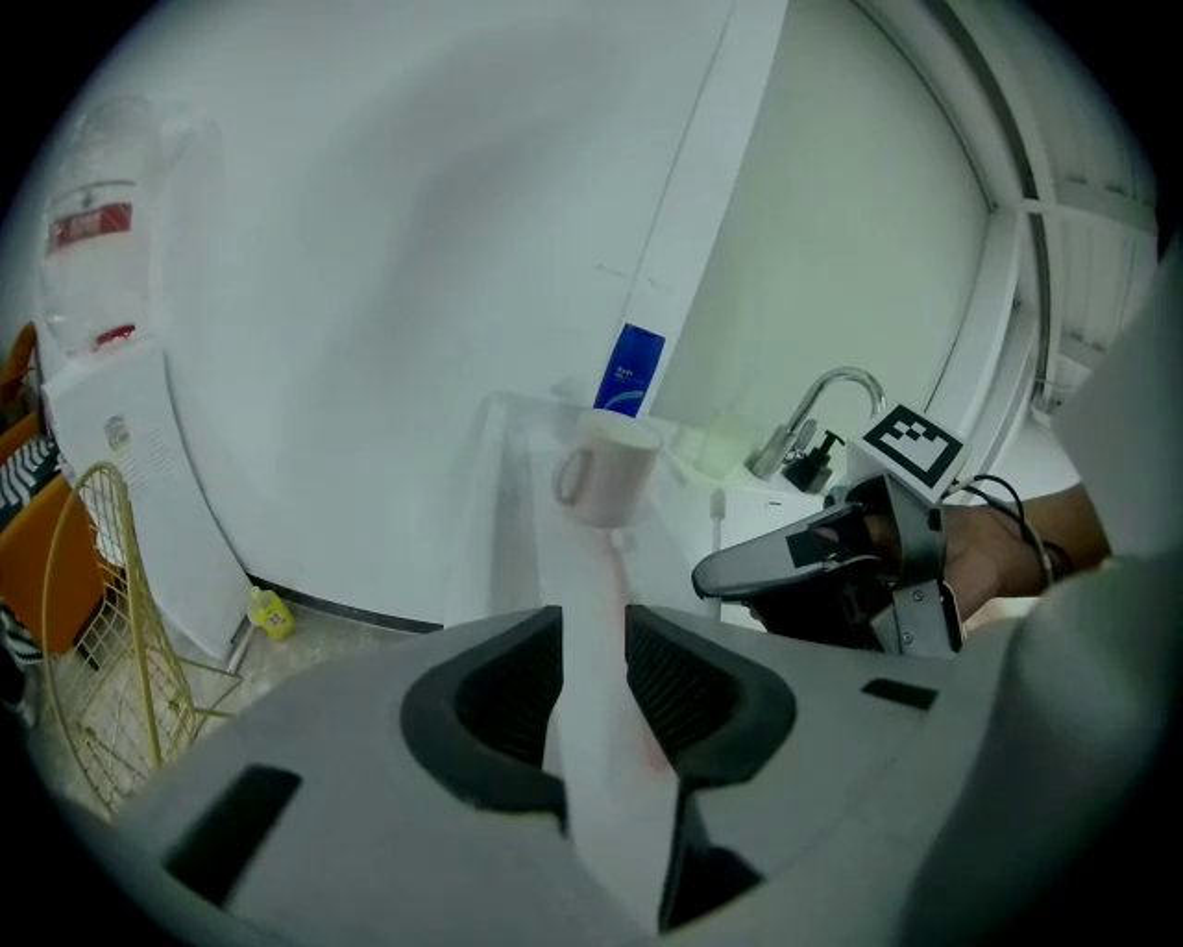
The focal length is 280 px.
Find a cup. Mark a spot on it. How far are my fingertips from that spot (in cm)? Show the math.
Where the fingertips would meet: pixel (612, 598), depth ≈ 11.0 cm
Cup: pixel (601, 478), depth ≈ 23.7 cm
Ahead = object depth - fingertip depth = 23.7 - 11.0 = 12.7 cm
Right of the fingertips ≈ -0.1 cm
Down from the fingertips ≈ -4.7 cm
Distance = √(ahead² + right² + down²) = √(12.7² + (-0.1)² + (-4.7)²) = 13.5 cm
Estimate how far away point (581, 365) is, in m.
0.393
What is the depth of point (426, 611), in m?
0.632
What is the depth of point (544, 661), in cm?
9.2
